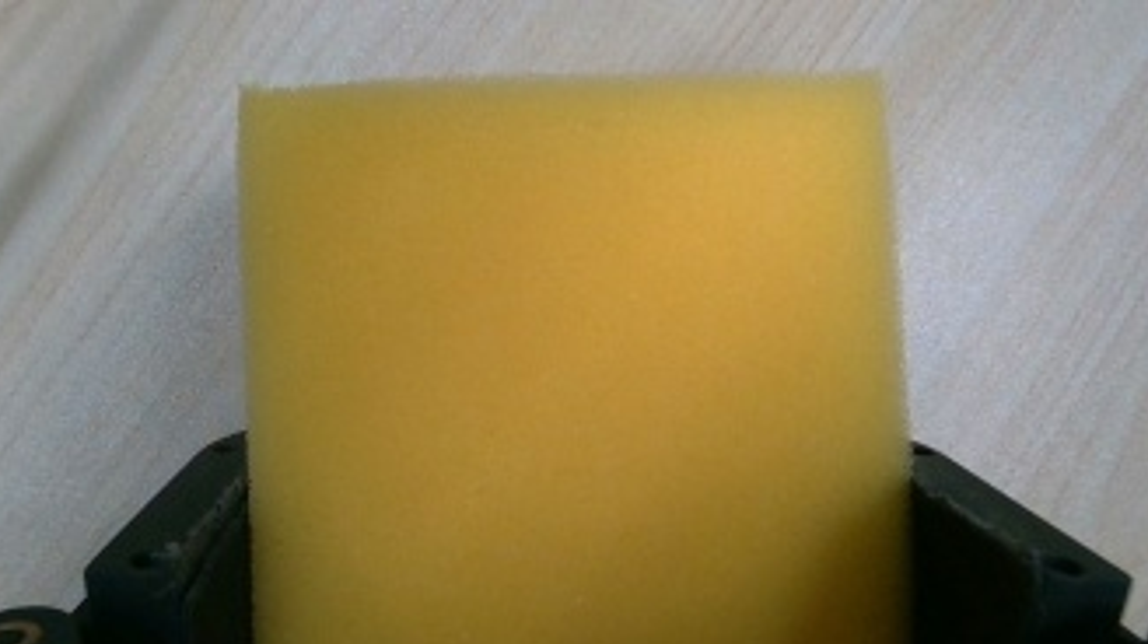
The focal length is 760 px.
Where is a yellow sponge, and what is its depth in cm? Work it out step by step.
Position in the image: (579, 425)
Edge pixels: (253, 473), (904, 453)
Size in the image = √((904 - 253)² + (473 - 453)²) = 651 px
Physical size ≈ 6.8 cm
Distance = focal length × physical size / size in the image = 760 × 6.8 / 651 = 7.9 cm
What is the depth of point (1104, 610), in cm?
6.5
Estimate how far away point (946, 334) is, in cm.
11.3
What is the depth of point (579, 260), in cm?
7.5
